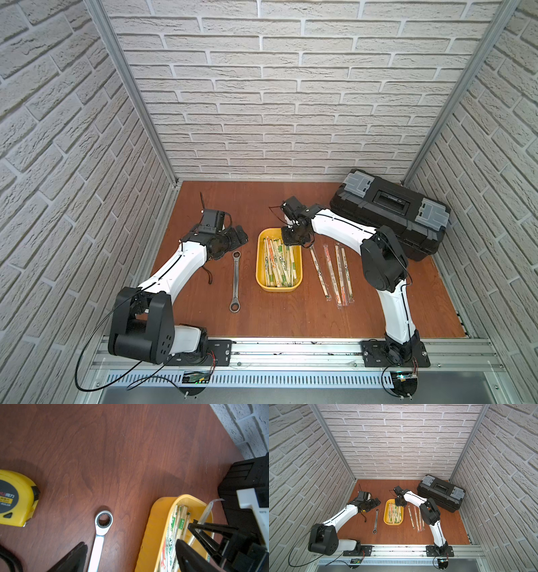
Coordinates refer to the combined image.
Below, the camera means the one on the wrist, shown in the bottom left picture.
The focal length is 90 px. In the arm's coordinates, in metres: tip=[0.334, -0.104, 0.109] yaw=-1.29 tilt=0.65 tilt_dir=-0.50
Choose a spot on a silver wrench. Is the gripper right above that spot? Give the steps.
Silver wrench: at (101, 524)
Spot straight below the gripper: (111, 517)
Offset right in the picture: about -0.016 m
Offset up in the picture: about -0.011 m
Picture right, in the arm's axes = (cos(yaw), sin(yaw)) = (cos(-1.29), sin(-1.29)) = (0.277, -0.961)
Picture up, in the arm's axes = (-sin(yaw), cos(yaw)) = (0.961, 0.277)
Move = offset right * picture right + offset up * picture up = -0.016 * (0.277, -0.961) + (-0.011) * (0.961, 0.277) = (-0.015, 0.012) m
Goal = tip + move = (0.334, -0.104) + (-0.015, 0.012) = (0.319, -0.092) m
Distance to move = sqrt((-0.015)^2 + 0.012^2) = 0.019 m
Lined up (within 0.02 m)? 0.019 < 0.02, so yes
